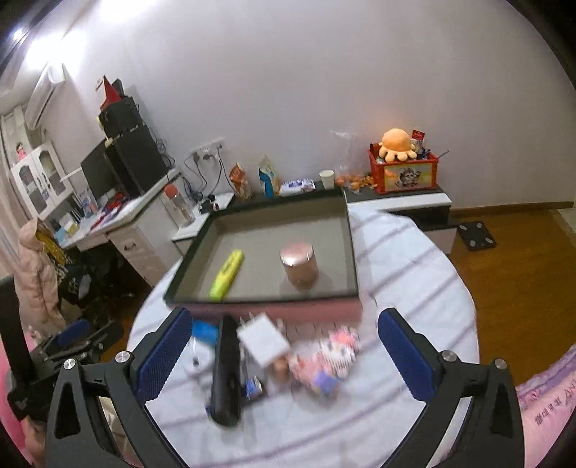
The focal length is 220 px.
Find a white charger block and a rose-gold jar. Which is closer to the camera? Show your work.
White charger block: at (259, 335), depth: about 22.3 cm
Rose-gold jar: at (298, 259), depth: about 28.8 cm
Comparison: 22.3 < 28.8
Closer: white charger block
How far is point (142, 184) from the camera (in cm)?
101.3
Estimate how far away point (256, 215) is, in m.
0.45
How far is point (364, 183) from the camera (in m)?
1.07
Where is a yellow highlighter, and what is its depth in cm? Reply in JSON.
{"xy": [230, 267], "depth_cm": 37.2}
